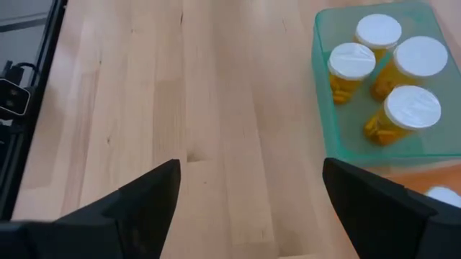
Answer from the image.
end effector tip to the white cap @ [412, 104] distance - 195 mm
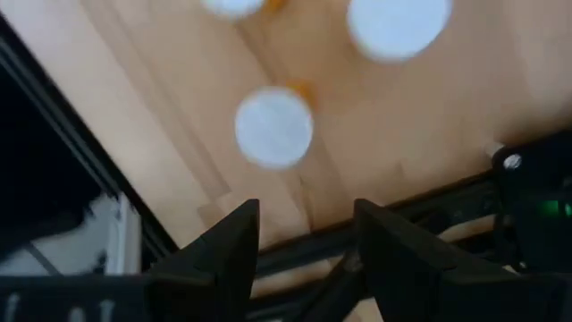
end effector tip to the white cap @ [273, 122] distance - 57 mm
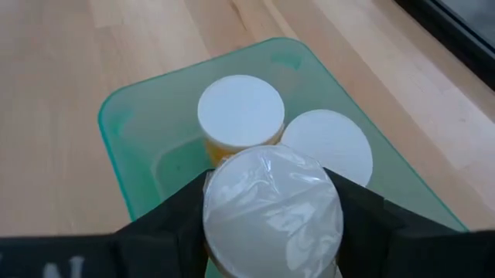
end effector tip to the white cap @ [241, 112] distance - 37 mm
